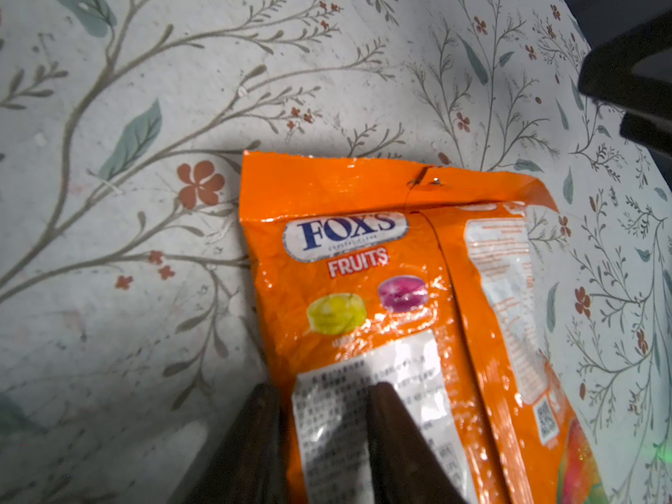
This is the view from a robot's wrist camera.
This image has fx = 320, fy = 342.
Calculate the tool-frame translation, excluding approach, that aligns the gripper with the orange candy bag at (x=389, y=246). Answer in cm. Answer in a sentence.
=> To line the gripper up with the orange candy bag at (x=389, y=246) in its own frame, it should move 2.3 cm to the right and 3.5 cm up.
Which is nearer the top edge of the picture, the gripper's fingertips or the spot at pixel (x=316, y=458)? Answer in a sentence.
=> The gripper's fingertips are nearer the top of the picture than the spot at pixel (x=316, y=458).
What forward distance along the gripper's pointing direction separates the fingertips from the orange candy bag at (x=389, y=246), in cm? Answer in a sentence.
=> Ignoring sideways offset, the orange candy bag at (x=389, y=246) is ahead of the fingertips along the tool axis by 2.3 cm.
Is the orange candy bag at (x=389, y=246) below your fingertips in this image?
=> No.
